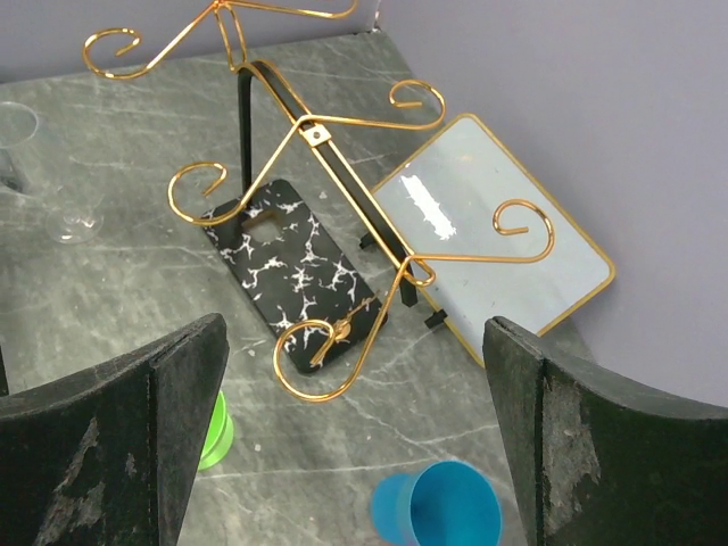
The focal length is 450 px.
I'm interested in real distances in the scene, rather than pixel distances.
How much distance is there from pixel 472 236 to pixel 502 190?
0.07 metres

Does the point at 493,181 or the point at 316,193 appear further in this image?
the point at 316,193

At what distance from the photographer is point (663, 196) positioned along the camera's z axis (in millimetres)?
493

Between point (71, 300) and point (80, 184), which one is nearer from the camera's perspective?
point (71, 300)

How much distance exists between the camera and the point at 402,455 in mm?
542

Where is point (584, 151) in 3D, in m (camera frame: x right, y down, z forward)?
(0.269, -0.150, 0.565)

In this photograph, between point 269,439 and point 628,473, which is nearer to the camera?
point 628,473

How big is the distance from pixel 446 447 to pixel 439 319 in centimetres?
16.1

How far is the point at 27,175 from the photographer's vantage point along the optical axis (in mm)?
449

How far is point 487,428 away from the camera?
1.895ft

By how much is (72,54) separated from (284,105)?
54.3 cm

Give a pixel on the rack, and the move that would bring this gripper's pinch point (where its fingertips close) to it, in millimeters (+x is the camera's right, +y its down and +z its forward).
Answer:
(330, 171), offset (-31, -95, 208)

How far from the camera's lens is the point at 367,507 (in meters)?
0.51

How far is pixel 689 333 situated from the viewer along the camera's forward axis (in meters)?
0.52

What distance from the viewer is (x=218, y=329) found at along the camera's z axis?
13.8 centimetres

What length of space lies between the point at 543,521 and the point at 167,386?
91 mm

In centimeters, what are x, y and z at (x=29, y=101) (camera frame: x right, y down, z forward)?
(-50.0, -24.4, 64.4)

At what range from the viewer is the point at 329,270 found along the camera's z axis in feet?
1.99
